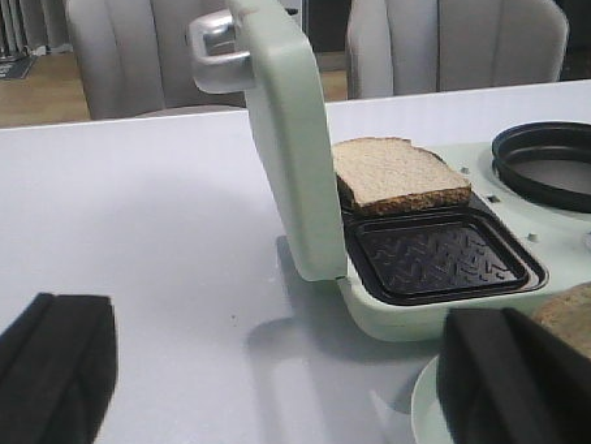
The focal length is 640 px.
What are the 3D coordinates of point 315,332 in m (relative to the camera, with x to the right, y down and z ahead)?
(0.016, 0.087, 0.507)

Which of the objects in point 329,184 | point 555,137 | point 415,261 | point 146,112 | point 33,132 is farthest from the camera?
point 146,112

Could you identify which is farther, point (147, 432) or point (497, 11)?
point (497, 11)

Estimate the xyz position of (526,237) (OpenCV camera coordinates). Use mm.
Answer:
(184, 12, 515)

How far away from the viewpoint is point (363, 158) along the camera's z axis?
62.4cm

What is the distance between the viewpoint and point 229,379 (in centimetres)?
46.6

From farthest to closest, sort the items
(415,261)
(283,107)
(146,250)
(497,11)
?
(497,11) → (146,250) → (415,261) → (283,107)

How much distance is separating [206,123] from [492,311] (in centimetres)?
81.5

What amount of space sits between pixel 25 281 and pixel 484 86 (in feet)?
3.809

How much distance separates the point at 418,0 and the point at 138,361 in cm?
115.8

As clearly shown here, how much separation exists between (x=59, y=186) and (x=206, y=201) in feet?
0.580

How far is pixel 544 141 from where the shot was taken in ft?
2.191

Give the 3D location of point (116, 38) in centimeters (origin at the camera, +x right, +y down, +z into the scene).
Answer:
(-45.9, -47.0, 161.4)

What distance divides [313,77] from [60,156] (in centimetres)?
54.4

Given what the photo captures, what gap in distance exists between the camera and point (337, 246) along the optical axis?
1.324 feet

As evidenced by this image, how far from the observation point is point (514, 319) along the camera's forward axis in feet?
0.331

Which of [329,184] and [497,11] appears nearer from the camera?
[329,184]

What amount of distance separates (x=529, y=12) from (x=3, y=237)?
116.6 cm

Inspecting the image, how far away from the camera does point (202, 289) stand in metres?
0.558

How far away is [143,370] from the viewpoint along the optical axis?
474mm

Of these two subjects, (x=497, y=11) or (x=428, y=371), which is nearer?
(x=428, y=371)

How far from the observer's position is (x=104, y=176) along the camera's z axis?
75.0 centimetres

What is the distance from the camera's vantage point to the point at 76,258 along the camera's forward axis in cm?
60.3
